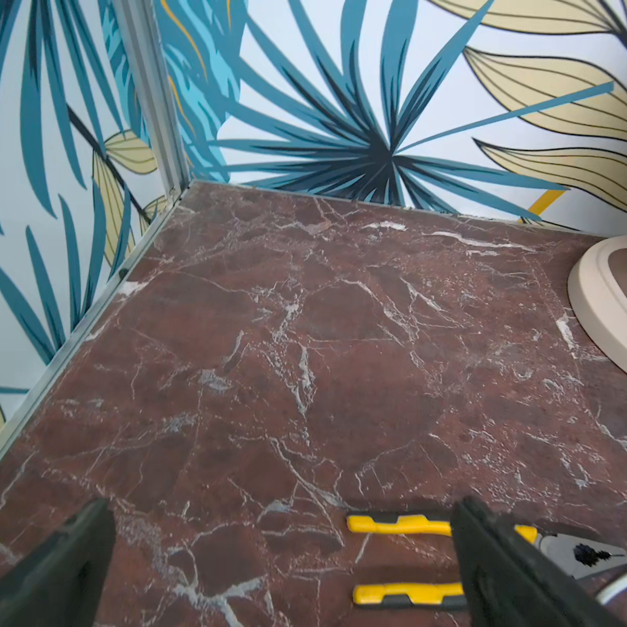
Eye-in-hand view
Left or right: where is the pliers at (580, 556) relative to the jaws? Right, no doubt.
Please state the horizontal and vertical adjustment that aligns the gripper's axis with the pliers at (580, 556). You'd move 7.6 inches right and 5.7 inches down.
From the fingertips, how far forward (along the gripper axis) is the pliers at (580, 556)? Around 2.8 inches forward.
